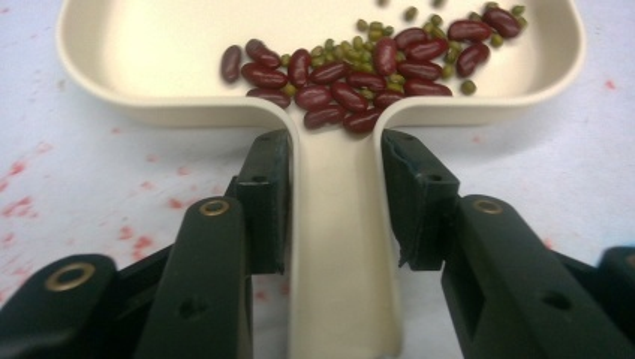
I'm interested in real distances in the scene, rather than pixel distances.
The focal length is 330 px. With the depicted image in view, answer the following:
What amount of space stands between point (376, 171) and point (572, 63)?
0.073 metres

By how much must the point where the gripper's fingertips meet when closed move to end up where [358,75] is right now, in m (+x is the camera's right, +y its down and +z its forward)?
(0.009, -0.030, 0.001)

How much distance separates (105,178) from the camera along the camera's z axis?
10.9 cm

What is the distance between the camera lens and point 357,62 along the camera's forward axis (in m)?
0.112

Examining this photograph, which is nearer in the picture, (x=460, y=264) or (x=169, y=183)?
(x=460, y=264)

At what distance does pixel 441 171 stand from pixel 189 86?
86mm

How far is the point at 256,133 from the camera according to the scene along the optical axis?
0.350 ft

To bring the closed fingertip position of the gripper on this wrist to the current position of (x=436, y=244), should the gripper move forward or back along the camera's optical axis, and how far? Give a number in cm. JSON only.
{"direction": "back", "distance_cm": 3.7}

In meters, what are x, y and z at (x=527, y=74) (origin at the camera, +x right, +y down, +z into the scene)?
(0.075, -0.038, 0.115)

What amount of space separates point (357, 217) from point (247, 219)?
40mm

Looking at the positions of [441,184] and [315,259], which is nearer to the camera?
[441,184]

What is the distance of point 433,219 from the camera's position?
2.70 inches

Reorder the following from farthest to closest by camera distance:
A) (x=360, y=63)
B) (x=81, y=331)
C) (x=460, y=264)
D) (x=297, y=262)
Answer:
(x=360, y=63), (x=297, y=262), (x=460, y=264), (x=81, y=331)

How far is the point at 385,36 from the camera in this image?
0.392 feet

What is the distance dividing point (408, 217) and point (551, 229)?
6.9 centimetres

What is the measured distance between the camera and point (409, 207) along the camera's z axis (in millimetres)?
72

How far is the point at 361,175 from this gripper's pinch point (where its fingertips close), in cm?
1.1

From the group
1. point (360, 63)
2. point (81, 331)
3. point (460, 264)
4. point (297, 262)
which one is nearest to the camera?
point (81, 331)

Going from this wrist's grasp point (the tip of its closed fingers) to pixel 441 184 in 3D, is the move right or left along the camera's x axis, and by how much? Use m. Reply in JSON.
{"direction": "right", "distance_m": 0.020}

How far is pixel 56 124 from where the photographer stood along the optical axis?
11.5 cm

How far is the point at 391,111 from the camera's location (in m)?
0.098

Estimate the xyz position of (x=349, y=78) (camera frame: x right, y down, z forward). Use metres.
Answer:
(0.011, -0.034, 0.109)

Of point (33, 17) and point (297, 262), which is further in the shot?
point (33, 17)

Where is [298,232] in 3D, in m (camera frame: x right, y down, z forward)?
(-0.005, 0.015, 0.092)

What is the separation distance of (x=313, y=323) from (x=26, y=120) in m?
0.122

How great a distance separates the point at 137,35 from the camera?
11.7 cm

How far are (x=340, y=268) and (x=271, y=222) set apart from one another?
0.034m
